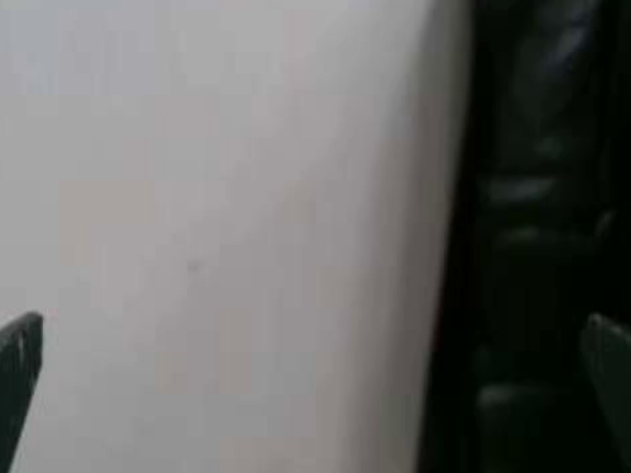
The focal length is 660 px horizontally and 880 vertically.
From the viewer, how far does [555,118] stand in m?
0.39

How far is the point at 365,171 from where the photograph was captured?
17.94 inches

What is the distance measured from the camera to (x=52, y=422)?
45.1 centimetres

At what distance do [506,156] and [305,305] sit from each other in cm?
15.0

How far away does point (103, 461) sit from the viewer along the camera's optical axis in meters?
0.45

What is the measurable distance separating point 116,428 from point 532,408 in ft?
0.91

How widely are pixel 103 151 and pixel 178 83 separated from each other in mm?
64

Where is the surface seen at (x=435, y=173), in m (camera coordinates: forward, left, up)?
(0.457, -0.080, 0.031)

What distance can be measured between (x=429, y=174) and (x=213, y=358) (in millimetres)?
176

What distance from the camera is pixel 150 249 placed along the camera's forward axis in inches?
17.86

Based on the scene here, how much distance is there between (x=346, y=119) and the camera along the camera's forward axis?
0.46 meters

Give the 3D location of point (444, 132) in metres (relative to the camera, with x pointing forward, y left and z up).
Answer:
(0.457, -0.086, 0.051)

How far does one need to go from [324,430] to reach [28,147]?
25.7cm

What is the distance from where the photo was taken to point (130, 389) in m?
0.45

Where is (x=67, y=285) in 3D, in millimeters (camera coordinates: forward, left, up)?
(453, 176, -26)

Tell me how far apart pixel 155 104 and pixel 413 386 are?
0.756ft

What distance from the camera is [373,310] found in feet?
1.49

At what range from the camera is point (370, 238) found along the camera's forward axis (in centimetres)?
45.5
